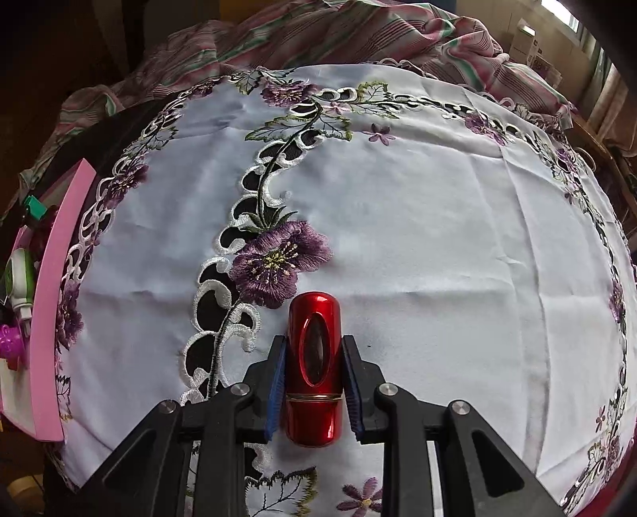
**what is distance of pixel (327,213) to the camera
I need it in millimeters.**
155 millimeters

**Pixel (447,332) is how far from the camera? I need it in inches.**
4.8 inches

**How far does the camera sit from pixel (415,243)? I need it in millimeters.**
145 millimeters

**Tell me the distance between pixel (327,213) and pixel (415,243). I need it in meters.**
0.060 meters

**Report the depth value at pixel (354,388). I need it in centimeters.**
8.2 centimeters

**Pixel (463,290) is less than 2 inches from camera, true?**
no

